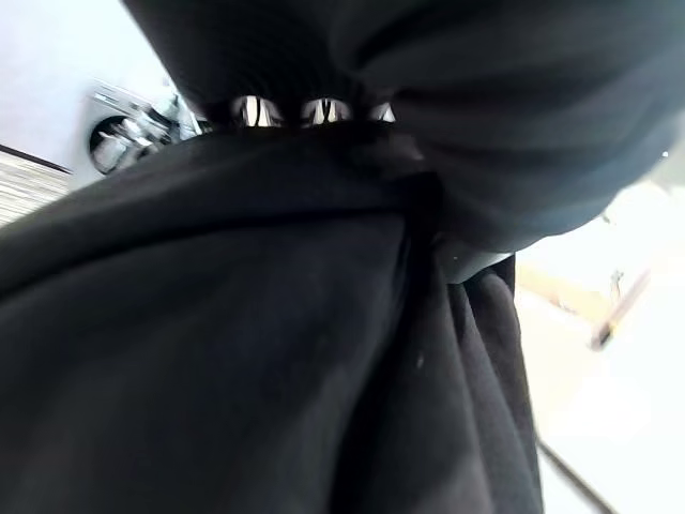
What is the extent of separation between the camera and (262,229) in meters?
0.072

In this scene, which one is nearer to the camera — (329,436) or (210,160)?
(329,436)

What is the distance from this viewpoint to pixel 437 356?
0.219 feet

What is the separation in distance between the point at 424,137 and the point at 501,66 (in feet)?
0.064

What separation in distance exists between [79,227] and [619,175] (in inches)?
4.20

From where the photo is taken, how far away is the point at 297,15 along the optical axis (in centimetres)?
6.6

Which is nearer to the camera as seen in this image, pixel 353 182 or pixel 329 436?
pixel 329 436

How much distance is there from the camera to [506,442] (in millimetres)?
72

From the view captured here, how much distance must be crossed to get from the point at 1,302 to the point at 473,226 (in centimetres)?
9.9

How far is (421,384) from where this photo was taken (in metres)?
0.063

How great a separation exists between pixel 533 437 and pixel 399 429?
0.054 meters

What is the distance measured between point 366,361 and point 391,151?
5.2 cm

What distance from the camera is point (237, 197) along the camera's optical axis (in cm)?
7.3

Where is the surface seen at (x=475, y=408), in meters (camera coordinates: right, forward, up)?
(0.027, 0.072, -0.028)

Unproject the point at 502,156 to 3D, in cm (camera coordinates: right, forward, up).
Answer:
(2.8, 6.3, 2.2)

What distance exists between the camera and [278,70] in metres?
0.077

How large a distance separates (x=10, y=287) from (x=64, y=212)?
0.059 ft

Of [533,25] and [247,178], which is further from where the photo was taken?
[247,178]

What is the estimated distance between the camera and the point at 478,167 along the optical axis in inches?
2.62

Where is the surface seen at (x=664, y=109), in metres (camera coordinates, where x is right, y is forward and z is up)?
(0.050, 0.053, 0.027)

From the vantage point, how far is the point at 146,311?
0.205 ft
